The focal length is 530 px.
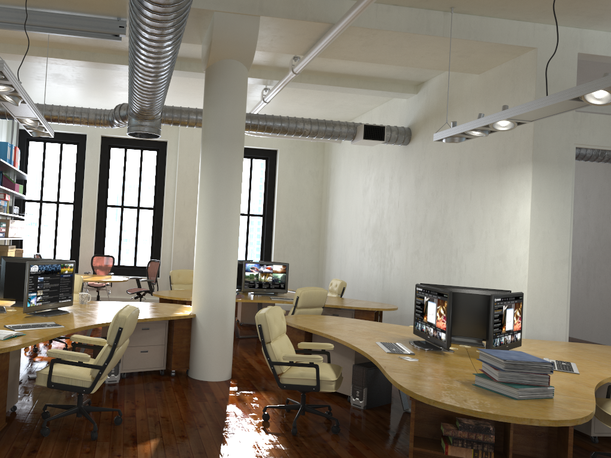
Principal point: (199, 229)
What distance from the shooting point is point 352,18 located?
5.55m

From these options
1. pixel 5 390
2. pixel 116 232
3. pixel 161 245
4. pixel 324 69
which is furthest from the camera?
pixel 116 232

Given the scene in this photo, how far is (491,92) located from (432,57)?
1.02 metres

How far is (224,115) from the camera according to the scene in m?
6.11

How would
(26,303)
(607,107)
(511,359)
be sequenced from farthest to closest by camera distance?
(607,107)
(26,303)
(511,359)

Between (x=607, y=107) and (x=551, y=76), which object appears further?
(x=607, y=107)

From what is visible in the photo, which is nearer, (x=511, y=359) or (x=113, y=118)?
(x=511, y=359)

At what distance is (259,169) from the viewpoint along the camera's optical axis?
21478 mm

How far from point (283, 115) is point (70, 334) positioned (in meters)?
6.53

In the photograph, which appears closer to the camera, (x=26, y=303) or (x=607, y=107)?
(x=26, y=303)

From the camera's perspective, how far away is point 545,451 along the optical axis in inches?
129

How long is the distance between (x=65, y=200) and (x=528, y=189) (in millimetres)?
14812

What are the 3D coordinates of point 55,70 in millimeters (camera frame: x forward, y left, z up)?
(9280, 2536, 2789)

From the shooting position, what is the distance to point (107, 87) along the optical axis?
10221mm

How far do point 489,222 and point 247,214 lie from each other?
677 cm

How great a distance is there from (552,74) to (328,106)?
4.63 meters

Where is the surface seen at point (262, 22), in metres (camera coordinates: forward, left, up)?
(6.06, -0.72, 2.37)

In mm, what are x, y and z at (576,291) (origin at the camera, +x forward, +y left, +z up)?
(11130, -7927, -1311)

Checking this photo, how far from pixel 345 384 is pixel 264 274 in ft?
11.4

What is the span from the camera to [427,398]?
3.16 m

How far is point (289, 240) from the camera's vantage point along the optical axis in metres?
13.0

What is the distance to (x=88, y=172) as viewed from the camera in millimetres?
12409

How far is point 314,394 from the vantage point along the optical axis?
5.75 m
